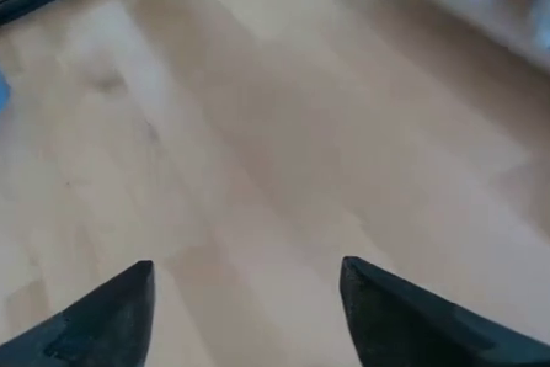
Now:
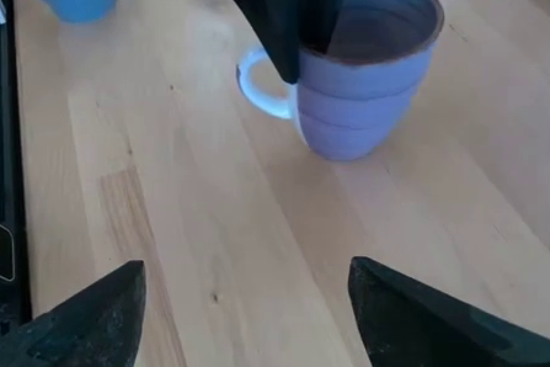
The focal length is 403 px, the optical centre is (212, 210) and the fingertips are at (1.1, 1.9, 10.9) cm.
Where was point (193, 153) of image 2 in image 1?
[97, 254]
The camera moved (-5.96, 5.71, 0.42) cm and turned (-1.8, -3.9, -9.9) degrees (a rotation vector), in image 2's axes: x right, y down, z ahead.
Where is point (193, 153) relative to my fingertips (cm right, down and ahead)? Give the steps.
Match in image 1: (97, 254)
Lens distortion: small
Without the rotation = (97, 254) rotated by (1.8, 3.9, 9.9) degrees = (122, 223)
Disparity in x = 122 - 193 = -71 px
Pixels from centre = 122 - 212 = -90 px
Depth = (focal length * move right - pixels from centre * move ahead) / disparity = (403 * (-5.96) - (-90) * 0.42) / (-71) = (-2401.88 - (-37.8)) / (-71) = -2364.08 / (-71) = 33.3 cm
Right of the camera = (x - centre x) * depth / focal length = (193 - 212) * 33.3 / 403 = -1.6 cm
Down from the camera = (y - centre y) * depth / focal length = (153 - 210) * 33.3 / 403 = -4.7 cm
From the fingertips = (right, down, depth) - fingertips = (-1.6, -4.7, 33.3) - (1.1, 1.9, 10.9) = (-2.7, -6.6, 22.4) cm
Is that point where the fingertips would close? no
